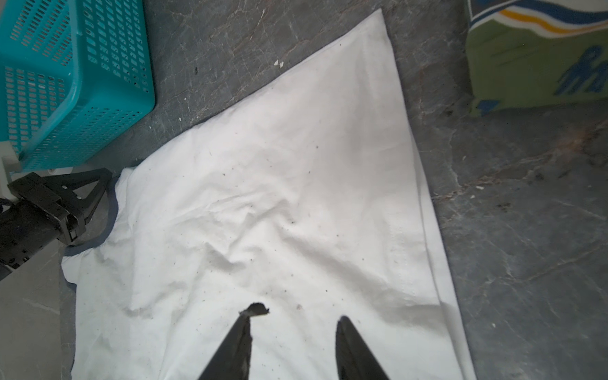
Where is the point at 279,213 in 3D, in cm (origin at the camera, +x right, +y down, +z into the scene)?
(-2.6, 2.3, 23.6)

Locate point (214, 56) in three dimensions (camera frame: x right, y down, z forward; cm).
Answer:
(-11.3, -15.7, 28.8)

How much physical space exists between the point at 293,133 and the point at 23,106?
0.555m

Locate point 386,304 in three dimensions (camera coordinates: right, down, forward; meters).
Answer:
(0.066, 0.088, 0.189)

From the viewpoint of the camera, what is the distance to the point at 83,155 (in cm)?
40.2

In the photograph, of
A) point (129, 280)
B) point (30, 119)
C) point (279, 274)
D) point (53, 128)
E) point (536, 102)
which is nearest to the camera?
point (536, 102)

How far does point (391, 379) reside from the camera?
187 millimetres

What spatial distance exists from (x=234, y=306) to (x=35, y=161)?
1.318 ft

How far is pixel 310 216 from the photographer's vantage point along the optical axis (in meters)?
0.221

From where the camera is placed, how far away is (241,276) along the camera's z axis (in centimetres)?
25.6

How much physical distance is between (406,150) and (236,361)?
0.571ft

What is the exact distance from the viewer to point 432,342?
0.575ft

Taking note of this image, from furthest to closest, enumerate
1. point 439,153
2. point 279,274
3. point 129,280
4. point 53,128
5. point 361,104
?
point 129,280 > point 53,128 > point 279,274 > point 361,104 > point 439,153

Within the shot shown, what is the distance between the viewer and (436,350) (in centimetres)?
17.4

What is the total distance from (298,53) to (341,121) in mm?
84

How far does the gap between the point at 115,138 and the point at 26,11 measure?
0.770ft

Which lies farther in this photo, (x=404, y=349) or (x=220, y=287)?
(x=220, y=287)

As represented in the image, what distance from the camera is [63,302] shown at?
1.585 feet

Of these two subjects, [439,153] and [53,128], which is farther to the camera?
[53,128]

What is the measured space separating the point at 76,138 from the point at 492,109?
1.614 ft

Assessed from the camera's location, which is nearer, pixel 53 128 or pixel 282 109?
pixel 282 109

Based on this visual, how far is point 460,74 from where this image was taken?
6.87 inches

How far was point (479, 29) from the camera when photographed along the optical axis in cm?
14.9
